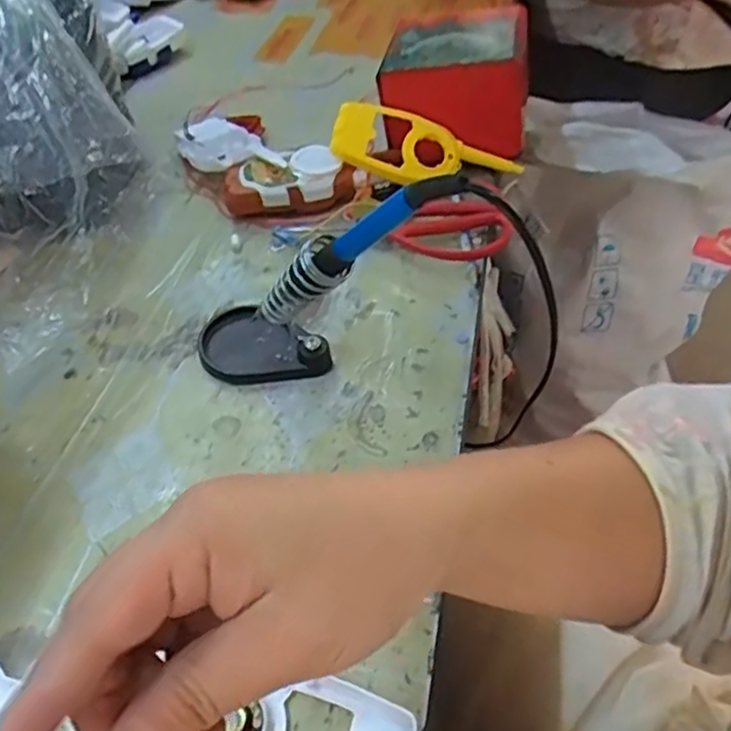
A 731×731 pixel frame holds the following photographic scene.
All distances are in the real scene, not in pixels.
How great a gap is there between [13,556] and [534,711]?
37.4 centimetres

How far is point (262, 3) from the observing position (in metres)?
0.900

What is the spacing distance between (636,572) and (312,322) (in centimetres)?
28.7

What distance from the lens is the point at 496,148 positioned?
0.571 metres

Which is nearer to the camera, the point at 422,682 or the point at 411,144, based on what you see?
the point at 422,682

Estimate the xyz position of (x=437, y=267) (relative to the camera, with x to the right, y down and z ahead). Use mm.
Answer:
(55, -76, 514)

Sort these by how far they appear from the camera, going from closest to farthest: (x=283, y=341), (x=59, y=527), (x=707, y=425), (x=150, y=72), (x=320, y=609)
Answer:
(x=320, y=609), (x=707, y=425), (x=59, y=527), (x=283, y=341), (x=150, y=72)

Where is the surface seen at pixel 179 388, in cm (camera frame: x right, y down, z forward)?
(-12.7, 1.6, 45.7)

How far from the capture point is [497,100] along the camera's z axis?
0.548 meters

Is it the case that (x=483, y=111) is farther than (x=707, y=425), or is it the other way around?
(x=483, y=111)

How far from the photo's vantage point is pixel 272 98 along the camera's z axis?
739mm

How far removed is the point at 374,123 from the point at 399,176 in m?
0.054

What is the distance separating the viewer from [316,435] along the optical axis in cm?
42.5

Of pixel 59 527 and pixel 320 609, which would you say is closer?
pixel 320 609

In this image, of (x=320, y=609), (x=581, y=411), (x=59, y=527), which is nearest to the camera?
(x=320, y=609)

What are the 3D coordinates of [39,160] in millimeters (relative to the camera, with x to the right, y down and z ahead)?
(-207, -131, 425)

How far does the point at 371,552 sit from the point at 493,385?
0.485m

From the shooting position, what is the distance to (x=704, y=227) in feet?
3.138

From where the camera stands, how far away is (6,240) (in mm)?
430

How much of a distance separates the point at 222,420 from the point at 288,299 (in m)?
0.090

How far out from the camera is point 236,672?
0.178 metres

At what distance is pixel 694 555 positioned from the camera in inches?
10.85

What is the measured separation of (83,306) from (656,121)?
833 mm
